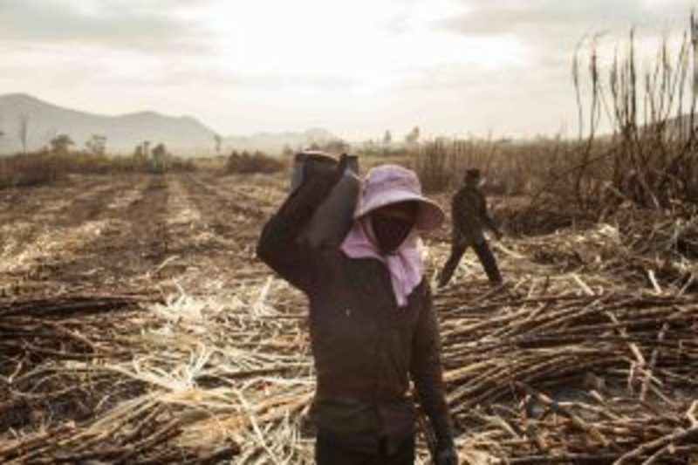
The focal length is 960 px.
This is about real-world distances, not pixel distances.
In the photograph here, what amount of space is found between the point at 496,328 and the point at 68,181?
108 ft

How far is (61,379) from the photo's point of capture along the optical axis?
5988 mm

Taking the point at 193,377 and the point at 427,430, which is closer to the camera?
the point at 427,430

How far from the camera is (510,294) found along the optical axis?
7.55m

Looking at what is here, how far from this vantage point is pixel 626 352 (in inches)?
234

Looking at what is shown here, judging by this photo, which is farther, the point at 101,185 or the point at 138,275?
the point at 101,185

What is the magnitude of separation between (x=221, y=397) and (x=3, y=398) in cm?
143

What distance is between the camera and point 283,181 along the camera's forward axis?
1362 inches

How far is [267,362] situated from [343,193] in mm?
3480

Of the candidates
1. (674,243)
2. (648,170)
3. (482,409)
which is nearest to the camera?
(482,409)

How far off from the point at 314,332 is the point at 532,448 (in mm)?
2004

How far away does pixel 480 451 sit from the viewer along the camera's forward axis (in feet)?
14.5

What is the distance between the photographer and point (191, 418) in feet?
16.5

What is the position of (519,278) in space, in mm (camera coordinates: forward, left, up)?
(8742, -1548, -420)

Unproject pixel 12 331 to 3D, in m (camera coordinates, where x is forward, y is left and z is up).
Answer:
(6.62, 2.31, -0.68)

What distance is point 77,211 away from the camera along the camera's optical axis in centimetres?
2105

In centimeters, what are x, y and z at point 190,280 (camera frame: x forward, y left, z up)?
(971, 160, -48)

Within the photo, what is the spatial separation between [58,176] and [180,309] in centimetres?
3133

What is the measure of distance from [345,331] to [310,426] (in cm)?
221

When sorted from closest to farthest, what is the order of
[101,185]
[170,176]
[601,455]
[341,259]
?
[341,259] < [601,455] < [101,185] < [170,176]

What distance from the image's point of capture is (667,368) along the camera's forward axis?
587 centimetres

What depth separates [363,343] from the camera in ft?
8.97

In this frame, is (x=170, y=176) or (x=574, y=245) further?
(x=170, y=176)
